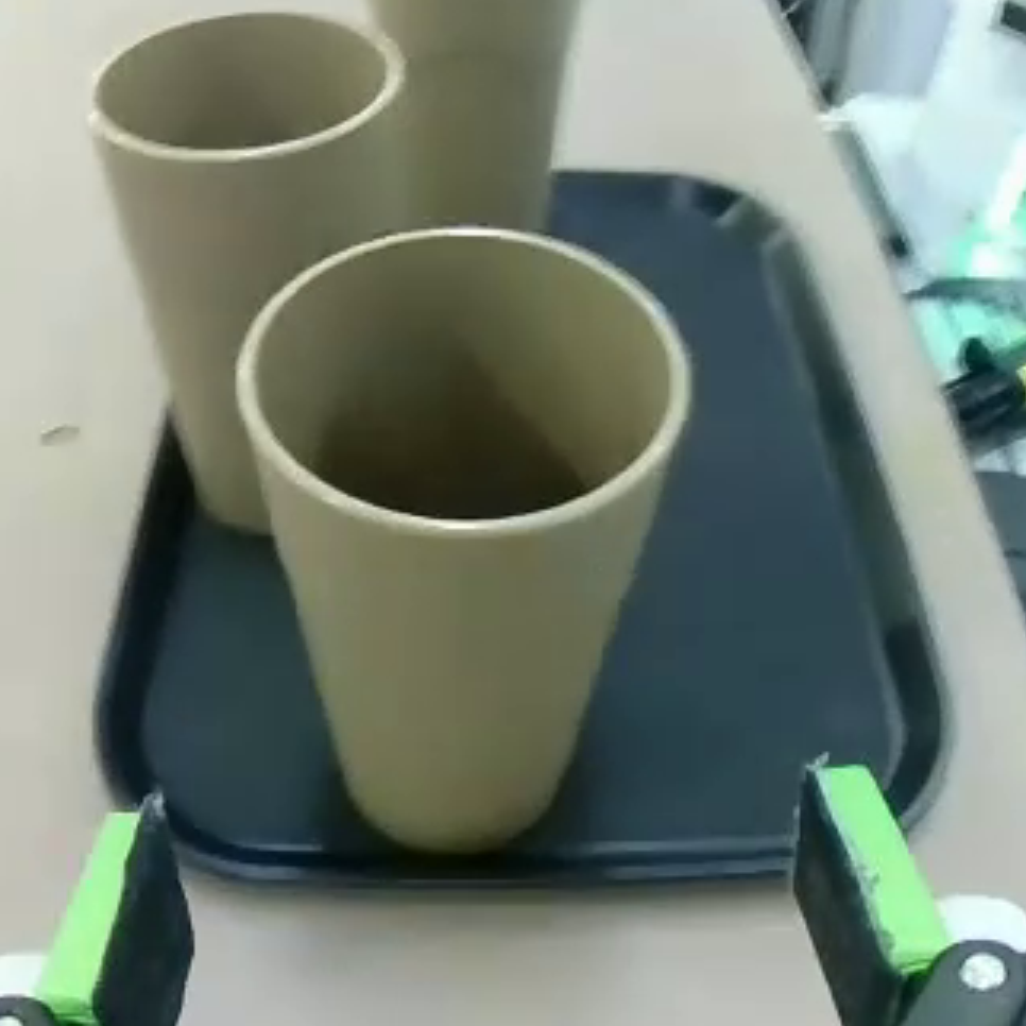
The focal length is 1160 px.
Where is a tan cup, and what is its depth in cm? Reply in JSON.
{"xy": [304, 167], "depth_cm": 28.1}
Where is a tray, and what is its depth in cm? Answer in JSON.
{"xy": [766, 657], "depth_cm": 36.5}
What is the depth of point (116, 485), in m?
0.41
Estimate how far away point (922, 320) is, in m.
0.72
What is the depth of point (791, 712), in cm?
35.0
